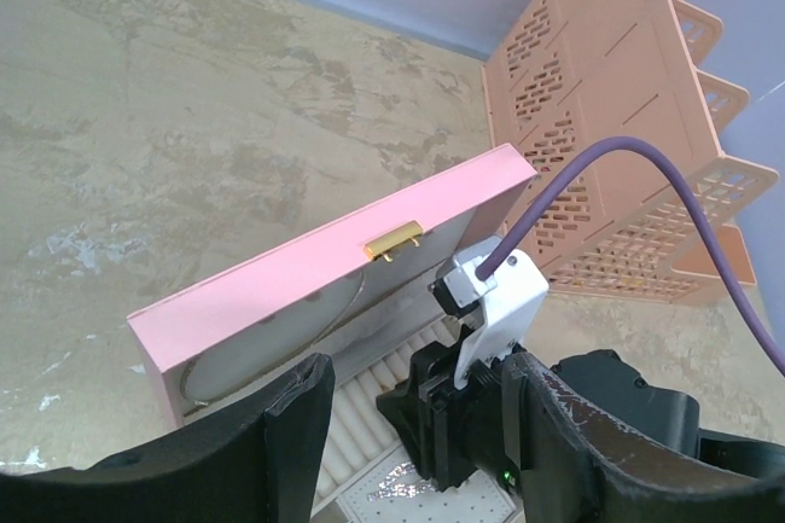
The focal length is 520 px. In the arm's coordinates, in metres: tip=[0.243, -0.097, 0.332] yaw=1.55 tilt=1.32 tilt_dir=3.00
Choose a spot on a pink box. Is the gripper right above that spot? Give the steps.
Pink box: at (221, 331)
Where the gripper would land: (262, 470)
Offset right in the image: about -0.054 m
Offset up in the image: about 0.027 m
Image right, in the arm's axes = (cos(yaw), sin(yaw)) = (cos(1.55), sin(1.55)) = (0.021, 1.000)
Image up, in the arm's axes = (-sin(yaw), cos(yaw)) = (-1.000, 0.021)
Move = offset right * image right + offset up * image up = -0.054 * (0.021, 1.000) + 0.027 * (-1.000, 0.021) = (-0.028, -0.053) m
Goal = tip + move = (0.243, -0.097) + (-0.028, -0.053) = (0.215, -0.150) m
Length of the move = sqrt((-0.028)^2 + (-0.053)^2) = 0.060 m
Lined up (within 0.02 m)? 0.060 >= 0.02, so no
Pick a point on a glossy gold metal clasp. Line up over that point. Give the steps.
Glossy gold metal clasp: at (382, 248)
Where the gripper would land: (262, 470)
Offset right in the image: about 0.006 m
Offset up in the image: about 0.076 m
Image right, in the arm's axes = (cos(yaw), sin(yaw)) = (cos(1.55), sin(1.55)) = (0.021, 1.000)
Image up, in the arm's axes = (-sin(yaw), cos(yaw)) = (-1.000, 0.021)
Move = offset right * image right + offset up * image up = 0.006 * (0.021, 1.000) + 0.076 * (-1.000, 0.021) = (-0.076, 0.008) m
Goal = tip + move = (0.243, -0.097) + (-0.076, 0.008) = (0.167, -0.089) m
Length of the move = sqrt((-0.076)^2 + 0.008^2) = 0.076 m
Lined up already (within 0.02 m)? 0.076 >= 0.02, so no
